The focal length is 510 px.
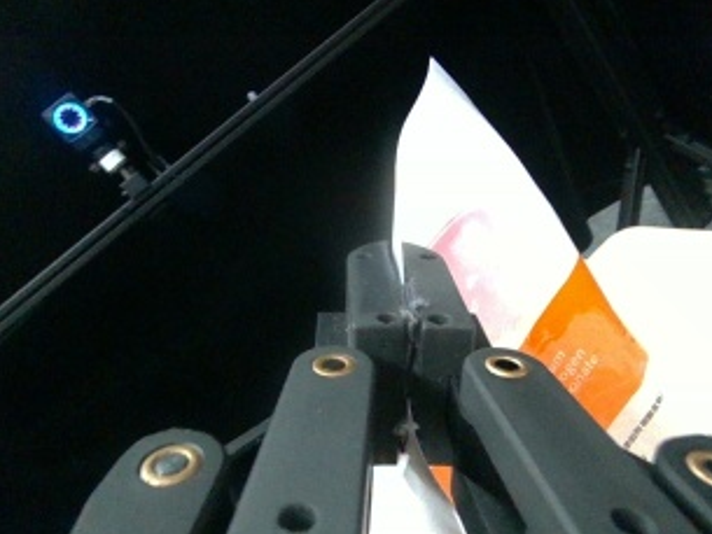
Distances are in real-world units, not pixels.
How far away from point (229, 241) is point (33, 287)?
38.6cm

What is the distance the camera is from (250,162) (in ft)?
3.519

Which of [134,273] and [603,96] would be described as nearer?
[134,273]

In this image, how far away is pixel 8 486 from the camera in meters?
1.015

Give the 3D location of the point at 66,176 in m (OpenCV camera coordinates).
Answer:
(-0.565, -0.178, 0.966)

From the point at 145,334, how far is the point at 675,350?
96.6 centimetres

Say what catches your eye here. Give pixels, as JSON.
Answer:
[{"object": "glowing blue ring", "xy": [71, 117]}]

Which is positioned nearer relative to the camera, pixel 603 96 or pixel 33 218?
pixel 33 218

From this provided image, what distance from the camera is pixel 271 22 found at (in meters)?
1.055

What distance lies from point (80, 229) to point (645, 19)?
1392mm

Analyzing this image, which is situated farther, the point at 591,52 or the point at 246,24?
the point at 591,52

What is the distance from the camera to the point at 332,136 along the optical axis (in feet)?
3.699

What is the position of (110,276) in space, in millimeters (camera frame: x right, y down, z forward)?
(-498, 19, 1011)

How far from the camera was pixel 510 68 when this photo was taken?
1.268 m

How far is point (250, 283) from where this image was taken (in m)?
1.127

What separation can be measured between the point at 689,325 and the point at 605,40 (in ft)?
3.669

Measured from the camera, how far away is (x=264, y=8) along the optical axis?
104.6 cm

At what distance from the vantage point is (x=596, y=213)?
1.444 meters
